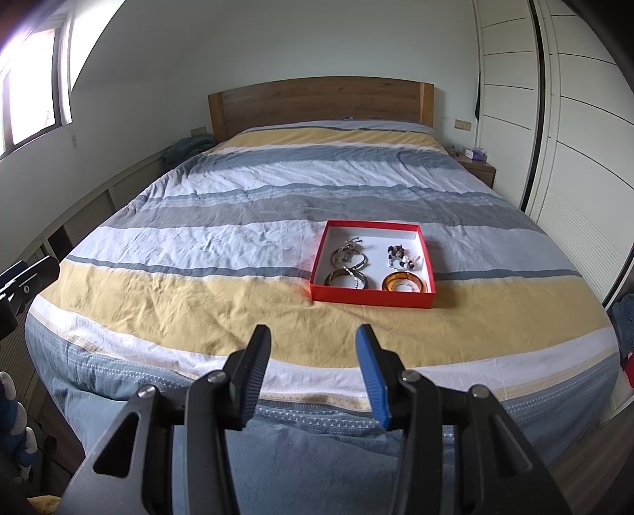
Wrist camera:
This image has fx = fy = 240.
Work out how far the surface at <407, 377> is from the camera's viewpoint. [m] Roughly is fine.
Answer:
0.08 m
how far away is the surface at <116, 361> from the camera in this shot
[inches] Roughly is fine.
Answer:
11 in
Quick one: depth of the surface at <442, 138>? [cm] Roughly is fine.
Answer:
171 cm
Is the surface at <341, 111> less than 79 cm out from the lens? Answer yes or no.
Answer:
No
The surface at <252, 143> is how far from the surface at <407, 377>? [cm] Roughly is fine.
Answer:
167 cm
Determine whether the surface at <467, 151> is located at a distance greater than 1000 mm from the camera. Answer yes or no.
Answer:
Yes
